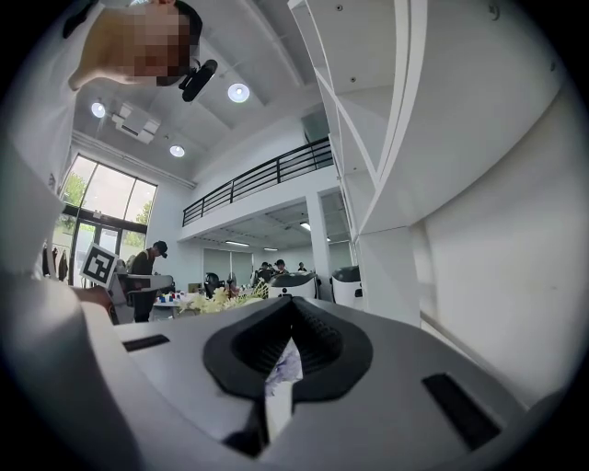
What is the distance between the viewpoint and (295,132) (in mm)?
2905

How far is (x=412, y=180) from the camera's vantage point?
167 millimetres

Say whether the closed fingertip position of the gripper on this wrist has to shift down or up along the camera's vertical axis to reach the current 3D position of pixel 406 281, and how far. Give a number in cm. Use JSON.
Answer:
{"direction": "down", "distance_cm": 15.3}

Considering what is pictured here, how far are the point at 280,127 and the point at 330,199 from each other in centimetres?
237.7

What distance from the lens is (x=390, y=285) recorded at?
482 mm

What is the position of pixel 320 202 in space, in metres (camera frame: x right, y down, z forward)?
(0.431, -0.473, 2.205)

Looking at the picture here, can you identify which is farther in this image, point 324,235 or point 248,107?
point 248,107

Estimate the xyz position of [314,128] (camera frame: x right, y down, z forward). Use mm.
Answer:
(511, -2640, 3035)

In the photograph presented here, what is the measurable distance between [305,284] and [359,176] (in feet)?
3.841

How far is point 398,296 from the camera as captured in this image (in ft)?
1.512

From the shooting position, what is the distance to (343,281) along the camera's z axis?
1218mm

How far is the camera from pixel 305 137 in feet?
9.302

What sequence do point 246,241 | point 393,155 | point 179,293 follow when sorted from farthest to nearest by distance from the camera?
1. point 246,241
2. point 179,293
3. point 393,155

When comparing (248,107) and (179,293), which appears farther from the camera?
(248,107)

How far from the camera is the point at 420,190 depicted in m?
0.200

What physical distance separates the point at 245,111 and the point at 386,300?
15.405 feet

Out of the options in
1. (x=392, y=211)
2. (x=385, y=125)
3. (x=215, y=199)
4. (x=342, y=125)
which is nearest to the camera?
(x=385, y=125)

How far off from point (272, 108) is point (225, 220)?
3.339m

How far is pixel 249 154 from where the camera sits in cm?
331.5

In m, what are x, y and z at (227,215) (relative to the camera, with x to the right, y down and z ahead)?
(-1.585, -0.385, 3.113)

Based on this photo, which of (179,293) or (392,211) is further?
(179,293)

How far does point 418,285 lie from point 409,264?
0.098 metres

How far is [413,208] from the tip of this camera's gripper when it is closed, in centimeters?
38.3

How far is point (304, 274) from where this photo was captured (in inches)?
60.54

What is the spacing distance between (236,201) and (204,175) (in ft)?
7.766

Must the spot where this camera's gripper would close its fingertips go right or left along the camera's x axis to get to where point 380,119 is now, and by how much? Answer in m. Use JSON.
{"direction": "right", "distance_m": 0.187}

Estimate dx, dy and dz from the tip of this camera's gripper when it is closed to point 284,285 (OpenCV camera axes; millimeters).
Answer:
(-91, 512, 1289)
